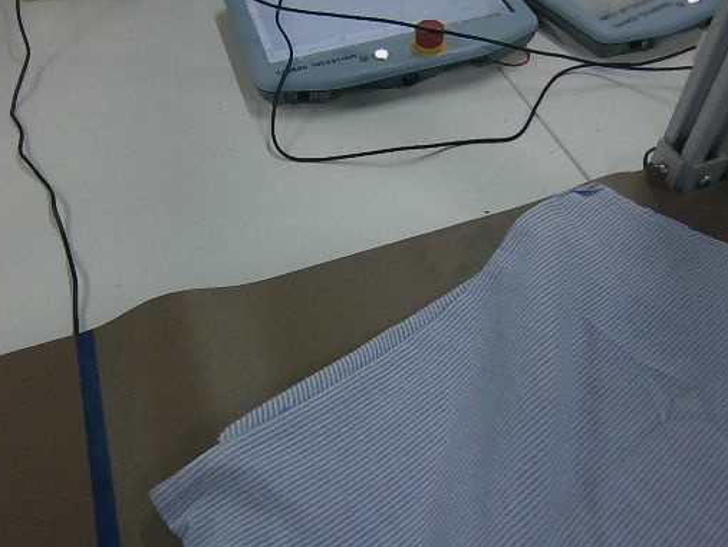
Q: What's the camera's distance to pixel (293, 124)?
A: That's 65.2 centimeters.
Q: What's the camera's distance to pixel (305, 2)?
A: That's 72.7 centimeters.
Q: What's the camera's distance to pixel (336, 42)?
A: That's 67.9 centimeters.
Q: What's the camera's distance to pixel (405, 434)?
A: That's 32.9 centimeters.
